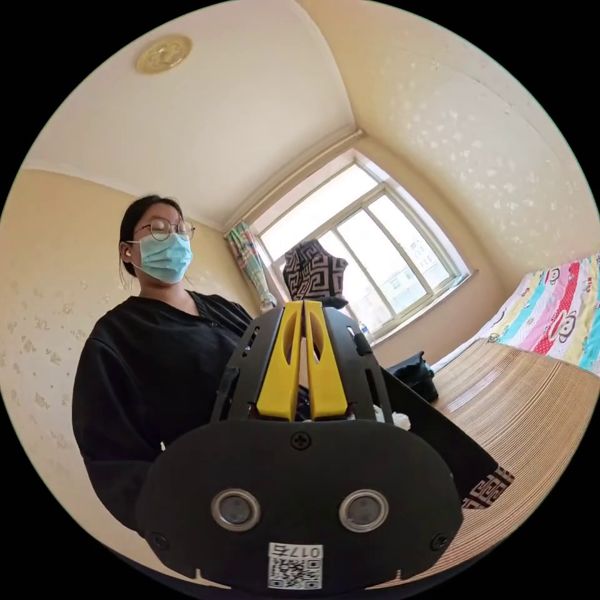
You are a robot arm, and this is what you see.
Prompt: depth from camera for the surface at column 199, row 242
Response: That's 1.80 m.

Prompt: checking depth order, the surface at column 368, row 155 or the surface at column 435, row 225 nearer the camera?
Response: The surface at column 435, row 225 sits closer.

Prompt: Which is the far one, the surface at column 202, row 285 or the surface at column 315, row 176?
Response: The surface at column 315, row 176 sits farther back.

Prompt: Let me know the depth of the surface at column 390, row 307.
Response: The camera is 1.66 m from the surface at column 390, row 307.

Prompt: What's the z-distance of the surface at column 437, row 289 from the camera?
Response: Somewhere near 1.46 m.

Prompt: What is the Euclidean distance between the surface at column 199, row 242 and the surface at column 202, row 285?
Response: About 0.64 m, straight-line.

